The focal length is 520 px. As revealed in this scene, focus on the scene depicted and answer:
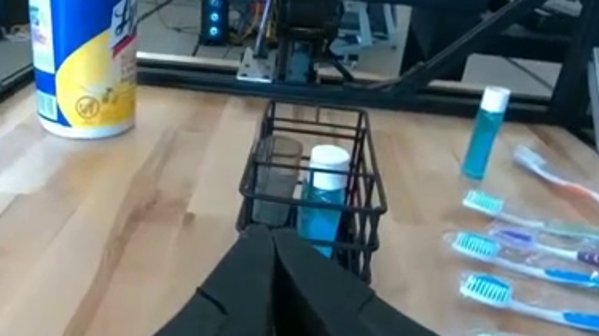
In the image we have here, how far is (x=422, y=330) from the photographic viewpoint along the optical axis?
2.69 inches

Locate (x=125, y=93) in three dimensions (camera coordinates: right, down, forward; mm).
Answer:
(-189, -81, 536)

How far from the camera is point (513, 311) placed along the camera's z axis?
1.208 ft

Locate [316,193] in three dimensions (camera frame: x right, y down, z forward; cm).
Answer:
(0.9, 1.5, 31.5)

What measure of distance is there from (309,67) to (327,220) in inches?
16.91

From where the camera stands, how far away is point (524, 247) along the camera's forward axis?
43.8 cm

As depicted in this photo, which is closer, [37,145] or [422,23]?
[37,145]

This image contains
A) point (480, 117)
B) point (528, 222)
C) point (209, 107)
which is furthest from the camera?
point (209, 107)

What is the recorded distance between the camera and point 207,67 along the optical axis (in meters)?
0.756

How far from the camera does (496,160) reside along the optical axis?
60.9 cm

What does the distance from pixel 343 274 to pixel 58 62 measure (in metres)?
0.491

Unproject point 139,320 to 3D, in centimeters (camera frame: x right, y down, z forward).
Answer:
(-9.8, 9.3, 30.5)

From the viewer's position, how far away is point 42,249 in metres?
0.350

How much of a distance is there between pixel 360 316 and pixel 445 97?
2.326 feet

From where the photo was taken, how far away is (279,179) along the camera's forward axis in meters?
0.306

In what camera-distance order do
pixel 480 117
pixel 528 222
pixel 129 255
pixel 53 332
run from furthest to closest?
pixel 480 117 → pixel 528 222 → pixel 129 255 → pixel 53 332

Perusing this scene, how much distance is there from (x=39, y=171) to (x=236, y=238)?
8.07 inches

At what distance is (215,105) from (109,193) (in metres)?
0.260

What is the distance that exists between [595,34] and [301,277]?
2.416 ft

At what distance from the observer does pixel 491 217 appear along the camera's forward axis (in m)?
0.483

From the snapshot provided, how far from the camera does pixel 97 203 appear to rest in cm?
41.7

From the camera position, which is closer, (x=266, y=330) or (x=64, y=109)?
(x=266, y=330)

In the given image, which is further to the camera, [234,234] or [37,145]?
[37,145]
